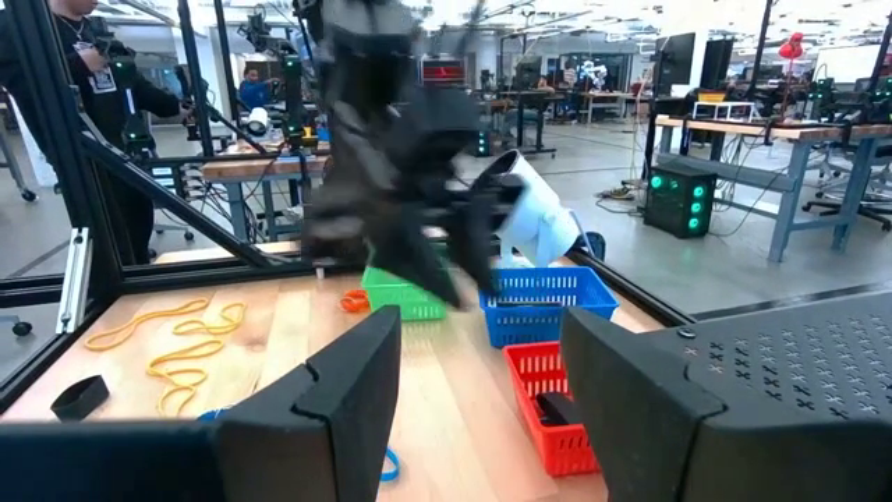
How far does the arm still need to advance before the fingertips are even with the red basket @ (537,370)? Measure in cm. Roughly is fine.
26 cm.
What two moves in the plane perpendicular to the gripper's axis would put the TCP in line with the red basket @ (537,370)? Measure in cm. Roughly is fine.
Right by 8 cm, then down by 20 cm.
